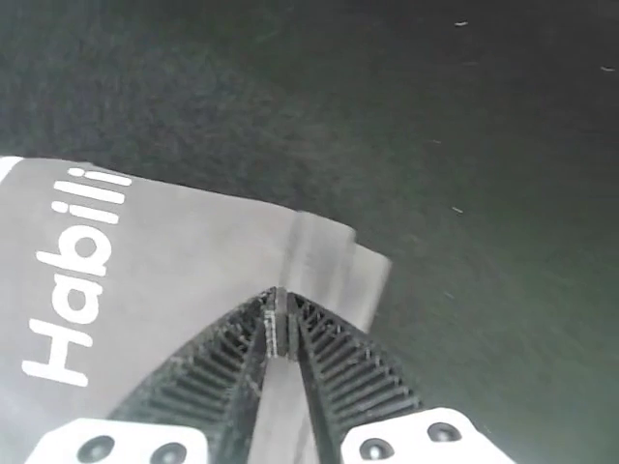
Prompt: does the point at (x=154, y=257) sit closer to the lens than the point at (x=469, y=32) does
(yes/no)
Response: yes

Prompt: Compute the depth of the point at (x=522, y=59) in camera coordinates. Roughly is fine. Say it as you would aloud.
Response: nineteen centimetres

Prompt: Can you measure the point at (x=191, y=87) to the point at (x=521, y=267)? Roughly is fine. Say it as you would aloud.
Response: sixteen centimetres

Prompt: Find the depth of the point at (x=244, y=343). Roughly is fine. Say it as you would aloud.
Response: ten centimetres

